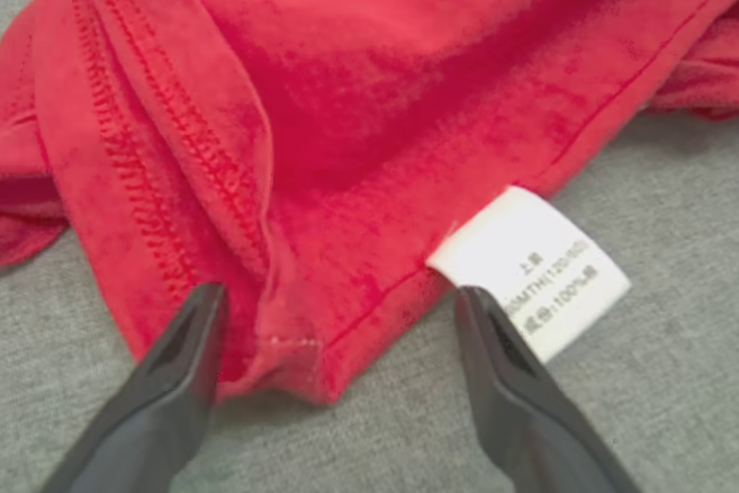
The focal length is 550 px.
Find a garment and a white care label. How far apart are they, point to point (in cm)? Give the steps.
Garment: at (303, 61), depth ≈ 11.3 cm
White care label: at (517, 252), depth ≈ 10.4 cm
Gap across the image ≈ 5.7 cm
Depth gap = 11.3 − 10.4 = 0.9 cm
Distance = √(gap across the image² + depth gap²) = √(5.7² + 0.9²) = 5.8 cm
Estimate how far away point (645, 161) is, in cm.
15.0
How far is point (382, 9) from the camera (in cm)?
11.9
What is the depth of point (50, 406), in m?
0.101
